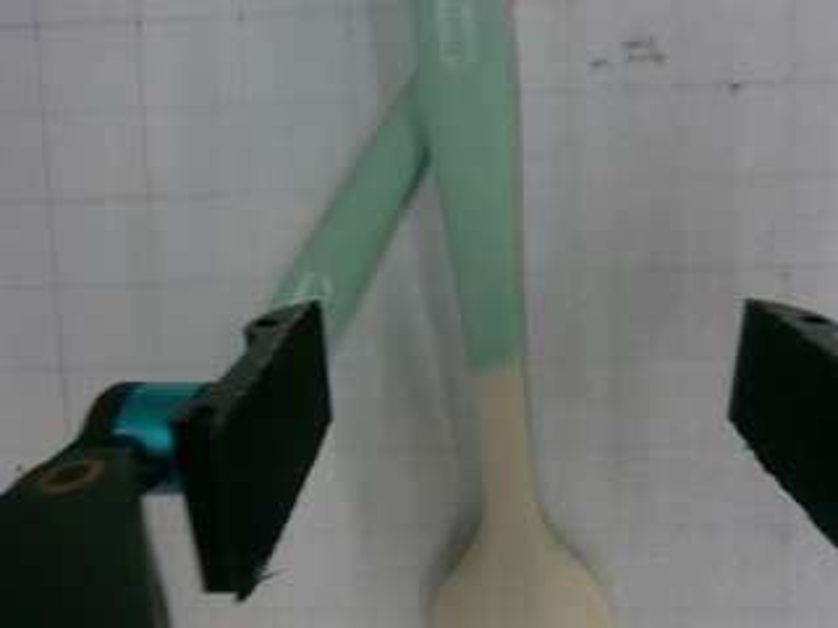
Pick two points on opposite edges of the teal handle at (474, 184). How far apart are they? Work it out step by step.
Real size ≈ 1.5 cm
Opposite edges: (442, 186), (515, 182)
Apparent size = √((515 - 442)² + (186 - 182)²) = 73 px
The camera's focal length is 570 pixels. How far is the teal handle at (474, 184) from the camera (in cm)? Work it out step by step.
Distance from the camera = focal length × real size / apparent size = 570 × 1.5 / 73 = 11.7 cm
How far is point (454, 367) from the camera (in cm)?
12.8
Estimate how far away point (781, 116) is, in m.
0.121
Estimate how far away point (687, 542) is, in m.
0.129
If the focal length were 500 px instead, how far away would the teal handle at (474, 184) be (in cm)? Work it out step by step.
Distance from the camera = focal length × real size / apparent size = 500 × 1.5 / 73 = 10.3 cm
